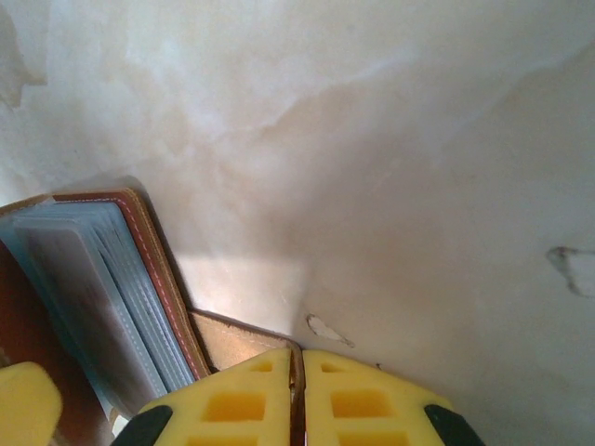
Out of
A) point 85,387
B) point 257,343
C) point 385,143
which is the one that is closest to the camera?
point 385,143

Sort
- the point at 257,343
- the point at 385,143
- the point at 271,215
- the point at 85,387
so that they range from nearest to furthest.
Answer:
the point at 385,143
the point at 271,215
the point at 257,343
the point at 85,387

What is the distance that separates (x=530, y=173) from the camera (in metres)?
0.046

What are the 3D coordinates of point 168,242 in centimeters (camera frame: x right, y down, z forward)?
(-3.7, 0.5, 10.5)

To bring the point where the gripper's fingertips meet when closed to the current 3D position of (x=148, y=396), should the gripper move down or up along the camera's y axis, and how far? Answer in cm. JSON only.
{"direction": "down", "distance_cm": 1.8}

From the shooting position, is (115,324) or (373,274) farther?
(115,324)

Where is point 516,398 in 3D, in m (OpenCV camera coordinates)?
(0.037, 0.029, 0.062)

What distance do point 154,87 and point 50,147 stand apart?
0.222 feet

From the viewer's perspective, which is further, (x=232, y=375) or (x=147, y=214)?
(x=147, y=214)

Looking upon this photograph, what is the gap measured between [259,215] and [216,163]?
0.015m

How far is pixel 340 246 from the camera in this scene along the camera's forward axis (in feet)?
0.227

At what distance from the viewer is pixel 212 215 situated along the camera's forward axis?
88 mm

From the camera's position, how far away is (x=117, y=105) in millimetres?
90

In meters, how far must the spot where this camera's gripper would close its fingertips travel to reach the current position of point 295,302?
0.020

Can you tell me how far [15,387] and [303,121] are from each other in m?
0.084

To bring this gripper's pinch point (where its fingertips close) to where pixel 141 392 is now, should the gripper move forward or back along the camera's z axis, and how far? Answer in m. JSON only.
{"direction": "forward", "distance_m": 0.021}

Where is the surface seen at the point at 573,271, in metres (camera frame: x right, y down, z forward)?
(0.037, 0.006, 0.048)

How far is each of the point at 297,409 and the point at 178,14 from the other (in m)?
0.081

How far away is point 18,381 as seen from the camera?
81 mm

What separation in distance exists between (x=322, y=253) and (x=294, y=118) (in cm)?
2.6

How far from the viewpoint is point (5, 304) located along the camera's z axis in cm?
10.3

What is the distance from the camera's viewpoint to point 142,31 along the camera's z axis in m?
0.074

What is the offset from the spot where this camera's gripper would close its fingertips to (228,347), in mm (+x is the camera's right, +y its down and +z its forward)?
(-21, 0, 15)

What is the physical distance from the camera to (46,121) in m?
0.116

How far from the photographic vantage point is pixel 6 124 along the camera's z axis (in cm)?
13.5

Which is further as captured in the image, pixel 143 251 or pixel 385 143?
pixel 143 251

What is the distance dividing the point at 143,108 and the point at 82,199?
1.75 inches
